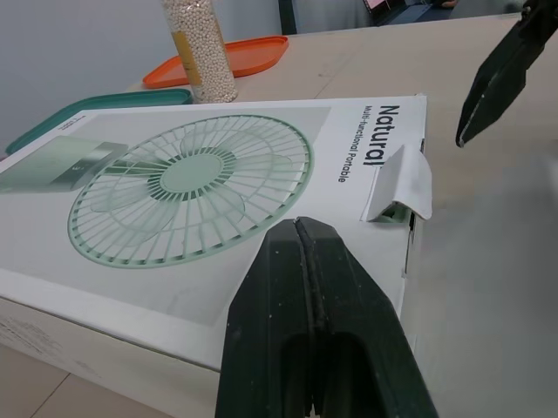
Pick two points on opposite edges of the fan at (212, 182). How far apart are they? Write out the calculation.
Physical size ≈ 11.0 cm
Edge pixels: (71, 241), (308, 143)
Apparent size = sqrt((308 - 71)^2 + (241 - 143)^2) = 256 px
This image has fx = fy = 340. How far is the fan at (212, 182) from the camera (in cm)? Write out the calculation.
Distance from the camera = focal length * physical size / apparent size = 340 * 11.0 / 256 = 14.6 cm
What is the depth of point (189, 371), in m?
0.095
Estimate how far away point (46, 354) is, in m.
0.167
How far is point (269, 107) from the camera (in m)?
0.197
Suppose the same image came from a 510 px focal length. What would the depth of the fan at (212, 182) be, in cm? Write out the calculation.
Distance from the camera = focal length * physical size / apparent size = 510 * 11.0 / 256 = 21.9 cm
